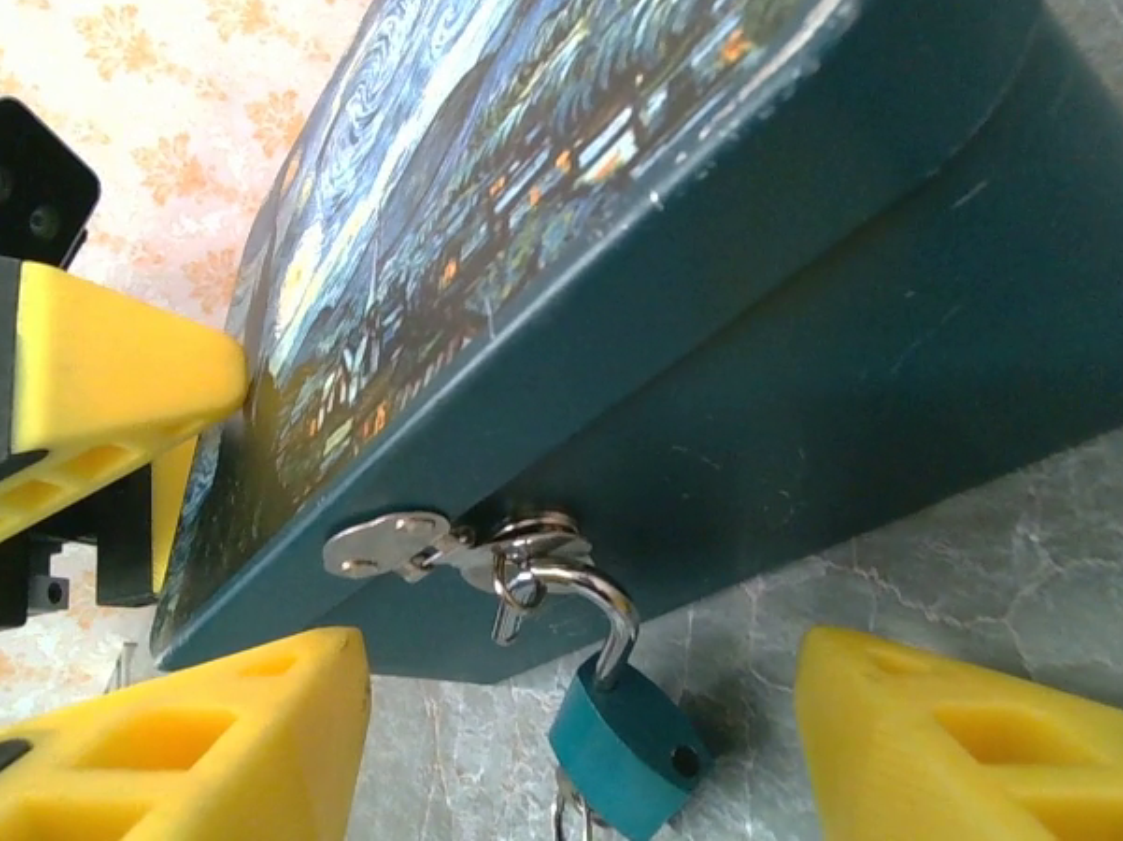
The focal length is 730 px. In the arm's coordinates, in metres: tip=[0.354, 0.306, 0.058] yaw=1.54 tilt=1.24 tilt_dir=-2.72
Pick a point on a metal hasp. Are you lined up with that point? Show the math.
Metal hasp: pixel (395, 546)
Going straight down, the gripper lands at: (782, 695)
Offset right in the image ≈ -0.007 m
Offset up in the image ≈ 0.012 m
Image right, in the arm's axes = (cos(yaw), sin(yaw)) = (cos(1.54), sin(1.54)) = (0.031, 1.000)
Image up, in the arm's axes = (-sin(yaw), cos(yaw)) = (-1.000, 0.031)
Move = offset right × image right + offset up × image up = -0.007 × (0.031, 1.000) + 0.012 × (-1.000, 0.031) = (-0.012, -0.007) m
Goal = tip + move = (0.354, 0.306) + (-0.012, -0.007) = (0.342, 0.299) m
Length of the move = √((-0.012)² + (-0.007)²) = 0.014 m
Lined up (within 0.02 m)? 0.014 < 0.02, so yes
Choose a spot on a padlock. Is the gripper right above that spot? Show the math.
Padlock: pixel (628, 752)
Going straight down, the gripper lands at: (782, 695)
Offset right in the image ≈ -0.014 m
Offset up in the image ≈ -0.008 m
Image right, in the arm's axes = (cos(yaw), sin(yaw)) = (cos(1.54), sin(1.54)) = (0.031, 1.000)
Image up, in the arm's axes = (-sin(yaw), cos(yaw)) = (-1.000, 0.031)
Move = offset right × image right + offset up × image up = -0.014 × (0.031, 1.000) + (-0.008) × (-1.000, 0.031) = (0.008, -0.014) m
Goal = tip + move = (0.354, 0.306) + (0.008, -0.014) = (0.362, 0.292) m
Length of the move = √(0.008² + (-0.014)²) = 0.016 m
Lined up (within 0.02 m)? 0.016 < 0.02, so yes
